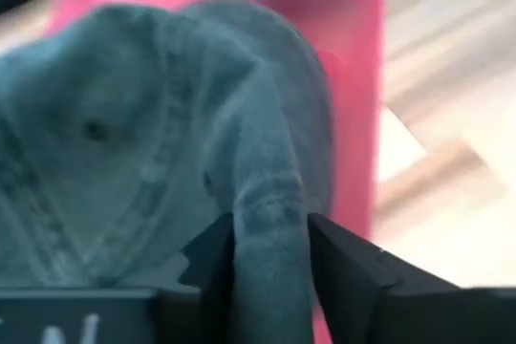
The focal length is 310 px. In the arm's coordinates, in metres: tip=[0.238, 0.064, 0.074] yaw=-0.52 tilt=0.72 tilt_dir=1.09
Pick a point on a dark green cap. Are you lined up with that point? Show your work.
Dark green cap: at (268, 239)
Going straight down, the gripper lands at: (272, 228)
Offset right in the image ≈ -0.002 m
Offset up in the image ≈ -0.008 m
Image right, in the arm's axes = (cos(yaw), sin(yaw)) = (cos(-0.52), sin(-0.52)) = (0.868, -0.497)
Image up, in the arm's axes = (-sin(yaw), cos(yaw)) = (0.497, 0.868)
Move = offset right × image right + offset up × image up = -0.002 × (0.868, -0.497) + (-0.008) × (0.497, 0.868) = (-0.006, -0.006) m
Goal = tip + move = (0.238, 0.064) + (-0.006, -0.006) = (0.232, 0.058) m
Length of the move = √((-0.006)² + (-0.006)²) = 0.008 m
Lined up (within 0.02 m)? 0.008 < 0.02, so yes
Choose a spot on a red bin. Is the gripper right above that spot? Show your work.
Red bin: at (356, 86)
Going straight down, the gripper lands at: (272, 228)
Offset right in the image ≈ 0.069 m
Offset up in the image ≈ 0.118 m
Image right, in the arm's axes = (cos(yaw), sin(yaw)) = (cos(-0.52), sin(-0.52)) = (0.868, -0.497)
Image up, in the arm's axes = (-sin(yaw), cos(yaw)) = (0.497, 0.868)
Move = offset right × image right + offset up × image up = 0.069 × (0.868, -0.497) + 0.118 × (0.497, 0.868) = (0.119, 0.068) m
Goal = tip + move = (0.238, 0.064) + (0.119, 0.068) = (0.357, 0.132) m
Length of the move = √(0.119² + 0.068²) = 0.137 m
Lined up (within 0.02 m)? 0.137 ≥ 0.02, so no
